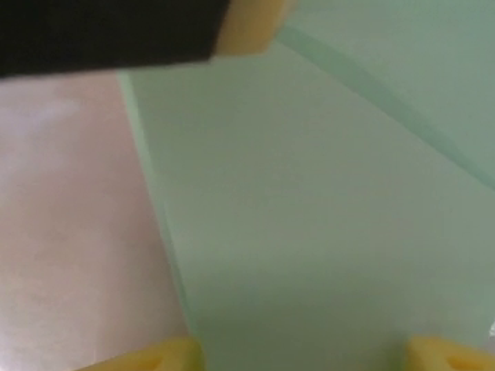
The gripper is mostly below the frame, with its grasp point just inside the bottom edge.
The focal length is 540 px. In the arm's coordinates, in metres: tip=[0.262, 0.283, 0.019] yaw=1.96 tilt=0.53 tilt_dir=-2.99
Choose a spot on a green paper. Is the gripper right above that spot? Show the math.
Green paper: at (360, 182)
Going straight down, the gripper lands at: (299, 344)
Gap right in the picture: about 0.013 m
Gap up in the picture: about 0.031 m
Picture right, in the arm's axes = (cos(yaw), sin(yaw)) = (cos(1.96), sin(1.96)) = (-0.379, 0.925)
Picture up, in the arm's axes = (-sin(yaw), cos(yaw)) = (-0.925, -0.379)
Move = gap right * picture right + gap up * picture up = 0.013 * (-0.379, 0.925) + 0.031 * (-0.925, -0.379) = (-0.034, 0.000) m
Goal = tip + move = (0.262, 0.283) + (-0.034, 0.000) = (0.228, 0.283) m
Length of the move = sqrt((-0.034)^2 + 0.000^2) = 0.034 m
Lined up (within 0.02 m)? 0.034 >= 0.02, so no
